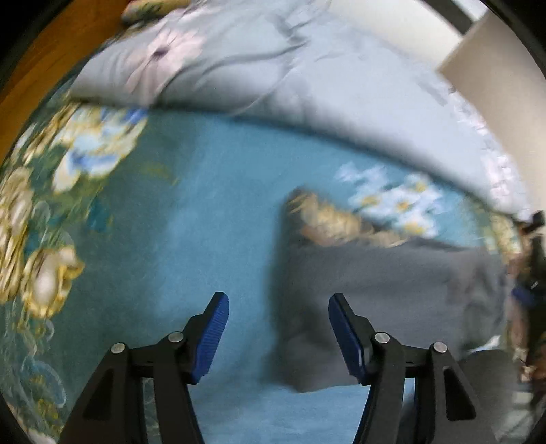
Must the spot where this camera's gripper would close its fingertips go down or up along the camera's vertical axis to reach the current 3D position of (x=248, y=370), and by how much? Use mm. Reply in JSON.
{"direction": "down", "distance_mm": 80}

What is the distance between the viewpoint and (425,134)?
28.4cm

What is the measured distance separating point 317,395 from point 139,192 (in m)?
0.275

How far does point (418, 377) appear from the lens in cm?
5.8

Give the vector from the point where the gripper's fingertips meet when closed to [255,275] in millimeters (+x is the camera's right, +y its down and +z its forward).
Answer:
(-20, -3, 57)

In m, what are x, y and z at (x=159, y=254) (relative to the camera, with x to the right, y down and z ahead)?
(-0.109, 0.013, 0.173)

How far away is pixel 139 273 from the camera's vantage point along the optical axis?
16.3 cm

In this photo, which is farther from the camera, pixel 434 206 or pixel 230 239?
pixel 434 206

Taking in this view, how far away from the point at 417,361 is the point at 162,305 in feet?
0.615

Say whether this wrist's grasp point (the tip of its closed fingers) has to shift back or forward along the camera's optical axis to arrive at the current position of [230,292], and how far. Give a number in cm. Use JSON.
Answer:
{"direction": "forward", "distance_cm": 4.8}

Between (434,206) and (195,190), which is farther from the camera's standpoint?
(434,206)

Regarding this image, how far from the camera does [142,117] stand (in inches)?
8.22

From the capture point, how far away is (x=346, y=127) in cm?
24.4

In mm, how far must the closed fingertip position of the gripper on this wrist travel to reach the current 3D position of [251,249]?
73

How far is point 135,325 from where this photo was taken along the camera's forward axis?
147 mm

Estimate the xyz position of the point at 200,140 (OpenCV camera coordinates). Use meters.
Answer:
(-0.091, -0.118, 0.217)

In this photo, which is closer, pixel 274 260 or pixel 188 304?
pixel 188 304

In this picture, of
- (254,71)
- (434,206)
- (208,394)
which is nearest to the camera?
(208,394)

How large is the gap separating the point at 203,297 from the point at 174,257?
4.6 cm

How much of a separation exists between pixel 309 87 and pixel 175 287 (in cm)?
27.8

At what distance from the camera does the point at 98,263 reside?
15.3cm

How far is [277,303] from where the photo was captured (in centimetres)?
18.4

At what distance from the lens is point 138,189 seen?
0.184 meters

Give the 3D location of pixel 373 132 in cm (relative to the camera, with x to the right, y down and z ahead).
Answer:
(13.7, -15.5, 25.0)

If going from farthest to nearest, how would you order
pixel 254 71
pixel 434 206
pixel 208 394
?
1. pixel 434 206
2. pixel 254 71
3. pixel 208 394

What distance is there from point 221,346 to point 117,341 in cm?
10.3
